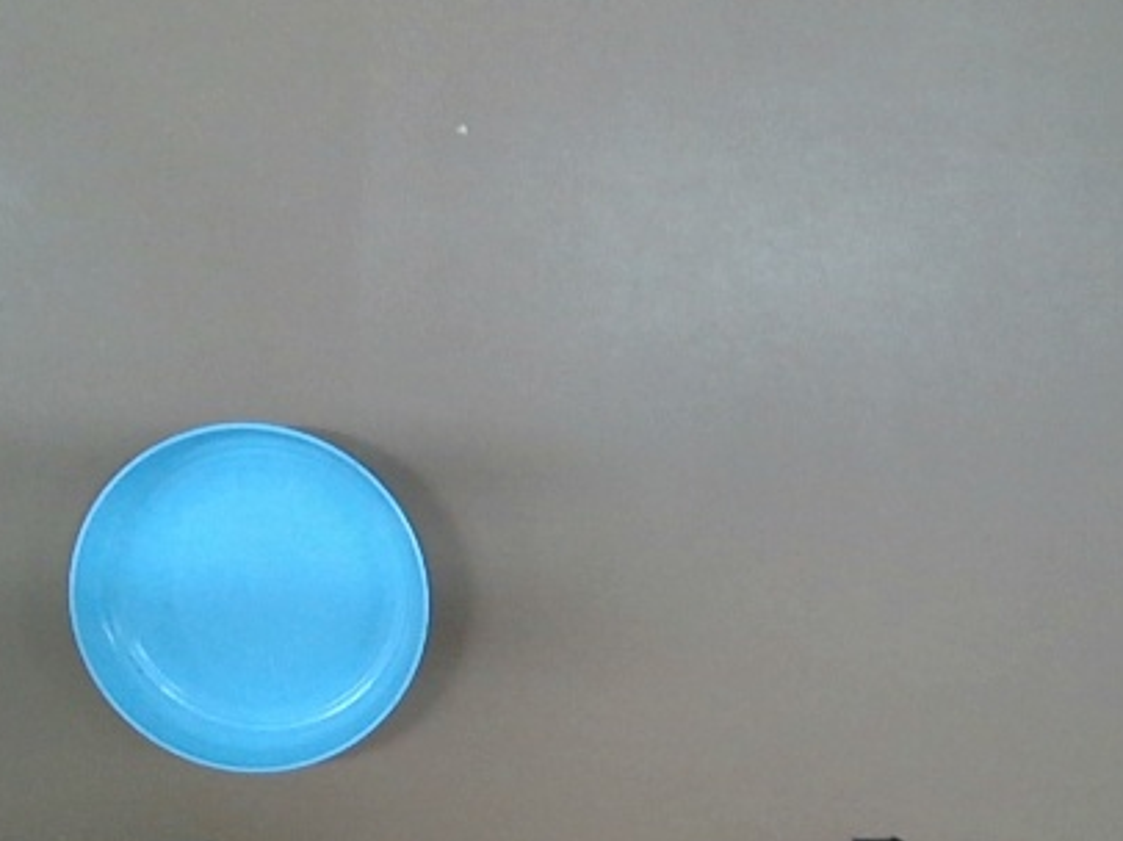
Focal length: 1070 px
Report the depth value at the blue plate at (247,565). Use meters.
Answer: 0.603 meters, roughly.
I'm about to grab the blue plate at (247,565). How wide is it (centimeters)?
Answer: Maybe 19.6 centimeters.
